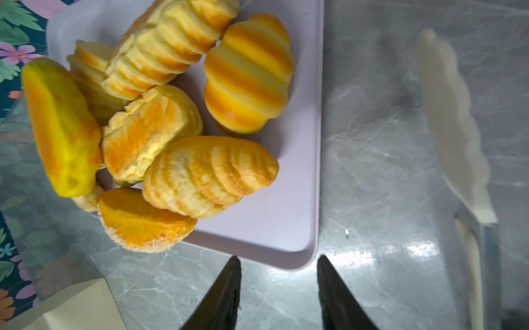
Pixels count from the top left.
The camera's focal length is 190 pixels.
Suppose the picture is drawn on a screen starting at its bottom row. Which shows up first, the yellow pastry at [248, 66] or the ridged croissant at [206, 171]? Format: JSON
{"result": "the ridged croissant"}

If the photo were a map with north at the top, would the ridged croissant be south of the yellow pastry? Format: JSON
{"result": "yes"}

